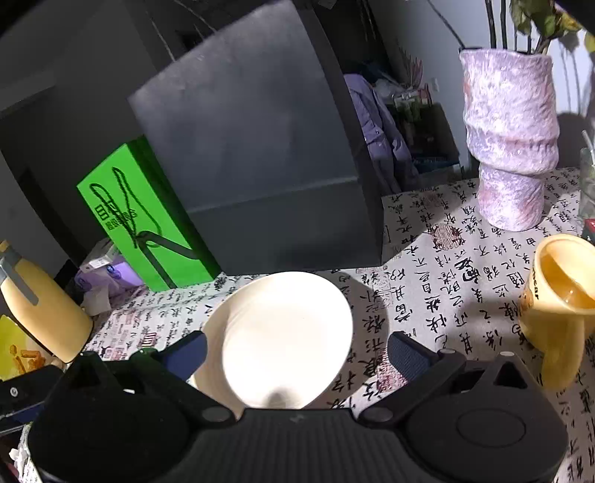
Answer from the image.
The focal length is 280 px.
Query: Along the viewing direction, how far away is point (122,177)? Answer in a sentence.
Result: The camera is separated from point (122,177) by 13.7 inches.
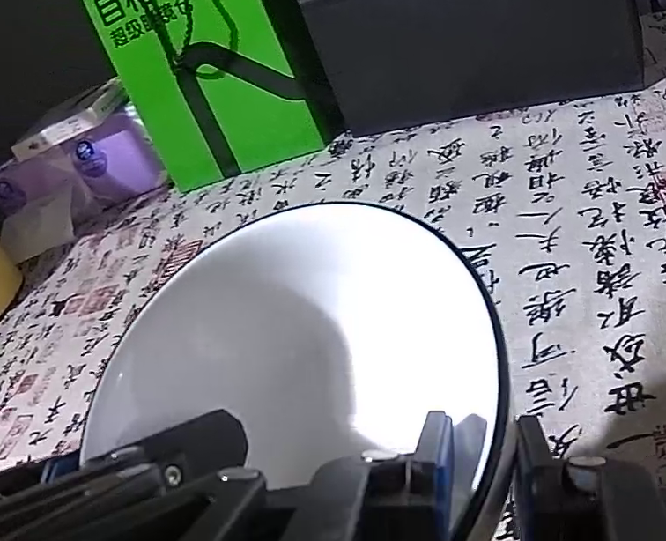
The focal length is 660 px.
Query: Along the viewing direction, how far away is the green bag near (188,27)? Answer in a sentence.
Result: The camera is separated from the green bag near (188,27) by 20.9 inches.
